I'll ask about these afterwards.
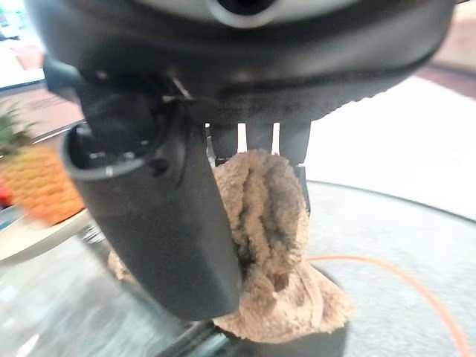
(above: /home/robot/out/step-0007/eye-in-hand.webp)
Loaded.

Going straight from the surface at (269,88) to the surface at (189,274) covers fifty-seven millimetres.
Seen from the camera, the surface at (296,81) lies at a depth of fifty-two millimetres.
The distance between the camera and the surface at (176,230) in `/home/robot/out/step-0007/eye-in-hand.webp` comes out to sixty-one millimetres.
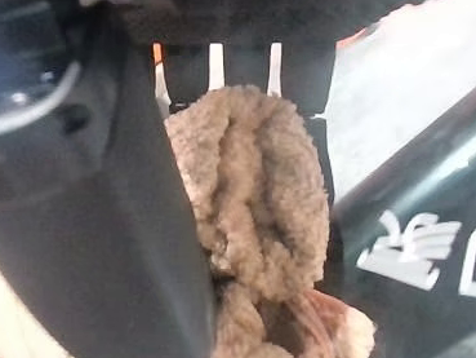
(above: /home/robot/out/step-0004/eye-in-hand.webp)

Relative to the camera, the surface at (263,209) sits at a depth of eighty-six millimetres.
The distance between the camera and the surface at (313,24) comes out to sixty-eight millimetres.
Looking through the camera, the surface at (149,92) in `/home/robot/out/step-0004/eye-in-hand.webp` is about sixty-three millimetres away.
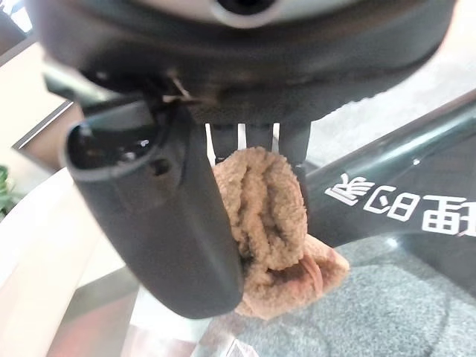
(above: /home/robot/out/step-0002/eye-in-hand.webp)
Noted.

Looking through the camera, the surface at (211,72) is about fifty-one millimetres away.
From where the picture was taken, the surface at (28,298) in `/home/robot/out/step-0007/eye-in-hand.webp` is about two hundred forty-five millimetres away.
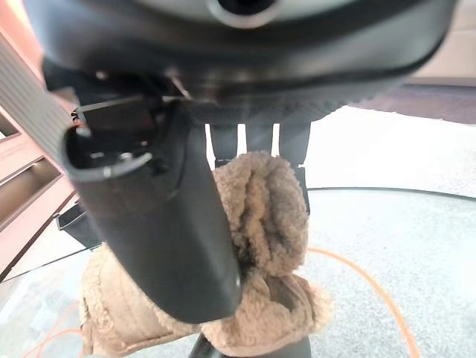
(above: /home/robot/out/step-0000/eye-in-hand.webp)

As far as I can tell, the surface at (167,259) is sixty-six millimetres from the camera.
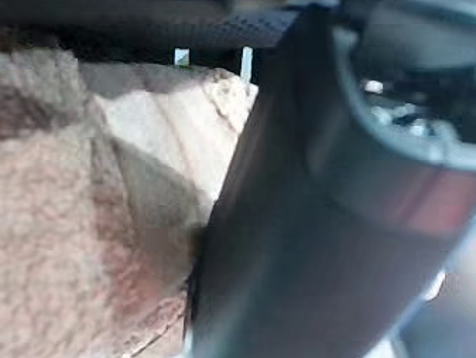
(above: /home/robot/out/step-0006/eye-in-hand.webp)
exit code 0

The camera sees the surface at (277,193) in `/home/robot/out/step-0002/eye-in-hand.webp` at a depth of eighty-five millimetres.
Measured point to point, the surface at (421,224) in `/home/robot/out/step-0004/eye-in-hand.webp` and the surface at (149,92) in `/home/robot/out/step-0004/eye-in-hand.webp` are one hundred five millimetres apart.
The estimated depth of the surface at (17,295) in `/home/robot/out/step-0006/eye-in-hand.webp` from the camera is seventy-eight millimetres.
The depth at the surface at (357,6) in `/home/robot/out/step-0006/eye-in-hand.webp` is fifty-six millimetres.
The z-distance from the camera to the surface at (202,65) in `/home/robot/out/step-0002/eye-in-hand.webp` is forty-nine millimetres.
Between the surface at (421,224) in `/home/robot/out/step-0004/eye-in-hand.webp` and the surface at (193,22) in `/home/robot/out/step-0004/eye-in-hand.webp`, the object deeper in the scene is the surface at (421,224) in `/home/robot/out/step-0004/eye-in-hand.webp`.
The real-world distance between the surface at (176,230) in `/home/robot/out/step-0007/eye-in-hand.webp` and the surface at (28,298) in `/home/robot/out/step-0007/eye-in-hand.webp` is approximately three hundred seven millimetres.
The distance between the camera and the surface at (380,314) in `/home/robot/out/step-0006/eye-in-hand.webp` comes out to seventy-one millimetres.
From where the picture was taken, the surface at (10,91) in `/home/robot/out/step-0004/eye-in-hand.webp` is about fifty-three millimetres away.
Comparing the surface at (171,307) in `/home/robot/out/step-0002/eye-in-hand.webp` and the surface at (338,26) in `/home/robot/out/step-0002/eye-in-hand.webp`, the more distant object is the surface at (171,307) in `/home/robot/out/step-0002/eye-in-hand.webp`.
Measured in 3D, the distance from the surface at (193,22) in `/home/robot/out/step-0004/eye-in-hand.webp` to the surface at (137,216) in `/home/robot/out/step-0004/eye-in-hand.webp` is thirty-three millimetres.
